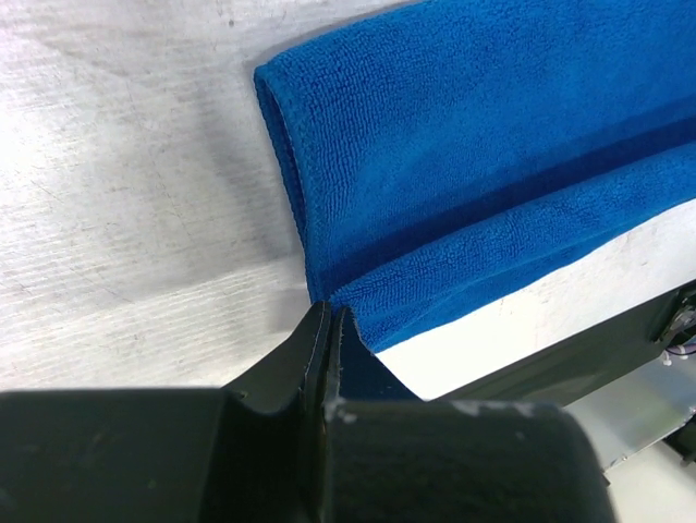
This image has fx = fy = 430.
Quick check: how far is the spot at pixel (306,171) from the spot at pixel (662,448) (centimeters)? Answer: 252.3 centimeters.
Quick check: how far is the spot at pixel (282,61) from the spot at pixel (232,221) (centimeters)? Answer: 5.5 centimeters.
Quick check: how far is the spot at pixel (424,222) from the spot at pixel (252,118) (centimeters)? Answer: 7.9 centimeters.
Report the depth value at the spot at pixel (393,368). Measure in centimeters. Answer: 25.0 centimeters.
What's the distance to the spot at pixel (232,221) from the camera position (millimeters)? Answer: 149 millimeters.
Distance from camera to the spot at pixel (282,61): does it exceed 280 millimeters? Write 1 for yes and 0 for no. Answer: 0
